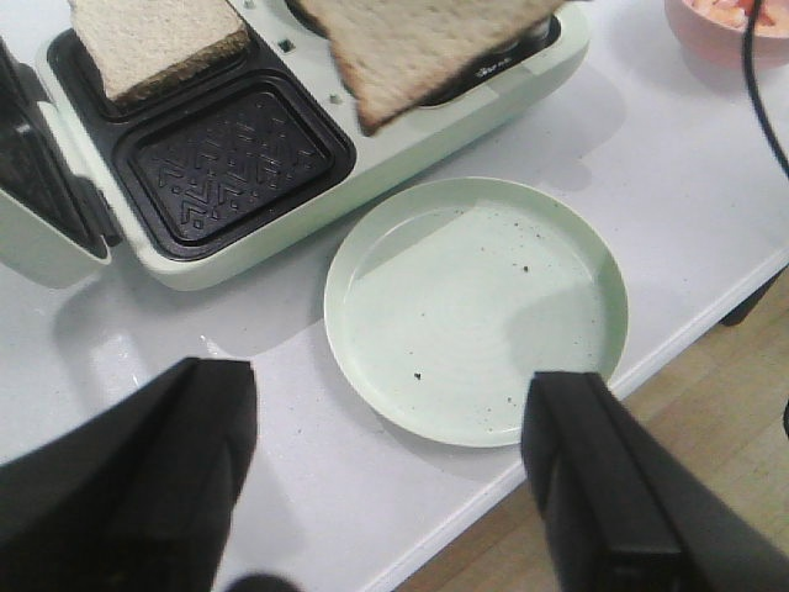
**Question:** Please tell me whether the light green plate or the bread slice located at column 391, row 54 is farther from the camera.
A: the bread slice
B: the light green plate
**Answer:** B

